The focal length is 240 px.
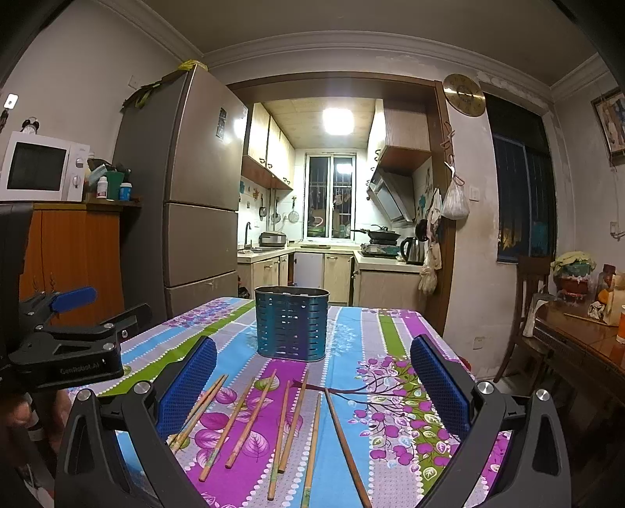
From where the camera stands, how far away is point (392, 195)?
83.33 inches

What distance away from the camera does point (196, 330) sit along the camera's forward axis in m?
0.574

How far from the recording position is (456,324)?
1.326 metres

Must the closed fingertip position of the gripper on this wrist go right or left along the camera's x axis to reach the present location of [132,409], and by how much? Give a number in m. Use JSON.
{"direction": "left", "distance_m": 0.060}

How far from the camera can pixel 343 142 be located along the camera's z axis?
308.2 cm

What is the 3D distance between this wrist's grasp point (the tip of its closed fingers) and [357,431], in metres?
0.232

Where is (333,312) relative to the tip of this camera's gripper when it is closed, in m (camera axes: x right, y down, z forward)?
(0.071, 0.119, 0.667)

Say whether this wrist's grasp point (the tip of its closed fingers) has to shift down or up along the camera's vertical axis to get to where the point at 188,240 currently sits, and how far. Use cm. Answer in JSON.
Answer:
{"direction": "up", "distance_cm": 14.9}

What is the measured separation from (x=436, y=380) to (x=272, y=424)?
0.900ft

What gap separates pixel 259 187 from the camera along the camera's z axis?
315.8cm

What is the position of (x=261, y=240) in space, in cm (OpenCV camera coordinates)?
(-68.9, -36.2, 327.0)

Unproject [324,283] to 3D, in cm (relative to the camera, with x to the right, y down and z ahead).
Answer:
(17.6, 23.1, 317.3)

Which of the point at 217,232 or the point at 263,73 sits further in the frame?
the point at 263,73

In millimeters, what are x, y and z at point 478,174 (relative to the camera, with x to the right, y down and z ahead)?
(1073, -589, 1194)

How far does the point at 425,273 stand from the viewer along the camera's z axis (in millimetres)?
1415

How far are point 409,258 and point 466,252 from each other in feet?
1.676

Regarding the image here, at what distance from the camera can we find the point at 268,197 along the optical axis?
11.411ft

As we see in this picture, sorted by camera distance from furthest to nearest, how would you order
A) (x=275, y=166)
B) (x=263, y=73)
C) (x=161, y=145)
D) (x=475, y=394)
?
(x=275, y=166) > (x=263, y=73) > (x=161, y=145) > (x=475, y=394)

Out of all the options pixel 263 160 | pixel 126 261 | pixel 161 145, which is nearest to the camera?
pixel 161 145

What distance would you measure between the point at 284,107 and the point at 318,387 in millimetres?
2578

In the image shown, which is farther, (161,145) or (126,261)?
(126,261)

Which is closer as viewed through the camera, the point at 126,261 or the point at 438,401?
the point at 438,401

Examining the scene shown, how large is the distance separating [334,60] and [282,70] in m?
0.379

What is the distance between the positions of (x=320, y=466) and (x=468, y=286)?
57.90 inches

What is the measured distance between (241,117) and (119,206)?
2.835 feet

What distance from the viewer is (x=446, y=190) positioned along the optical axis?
1269mm

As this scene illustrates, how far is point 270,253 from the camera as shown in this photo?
220.5 centimetres
